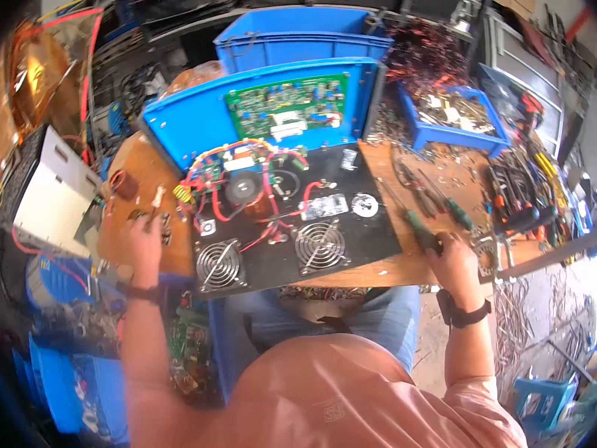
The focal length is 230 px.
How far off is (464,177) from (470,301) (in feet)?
1.14

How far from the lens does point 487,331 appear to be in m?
0.26

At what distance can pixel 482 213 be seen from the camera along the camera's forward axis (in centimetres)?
42.8

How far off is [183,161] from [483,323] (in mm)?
647

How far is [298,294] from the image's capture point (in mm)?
1120

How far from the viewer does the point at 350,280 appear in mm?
400

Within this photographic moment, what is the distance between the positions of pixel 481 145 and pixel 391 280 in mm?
499

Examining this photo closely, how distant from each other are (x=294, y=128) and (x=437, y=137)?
1.209ft

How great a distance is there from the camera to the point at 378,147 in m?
0.51

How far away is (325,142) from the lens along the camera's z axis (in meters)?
0.47

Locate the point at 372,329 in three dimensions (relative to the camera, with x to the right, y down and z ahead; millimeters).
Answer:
(174, 252, 488)

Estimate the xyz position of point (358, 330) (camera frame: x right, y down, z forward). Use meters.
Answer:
(0.140, 0.253, 0.491)

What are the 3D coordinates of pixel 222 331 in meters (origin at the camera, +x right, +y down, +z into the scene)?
(-0.235, 0.327, 0.621)

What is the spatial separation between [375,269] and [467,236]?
240mm

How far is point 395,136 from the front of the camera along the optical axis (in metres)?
0.52

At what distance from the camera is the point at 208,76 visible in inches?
20.73

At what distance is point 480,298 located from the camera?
0.27 metres
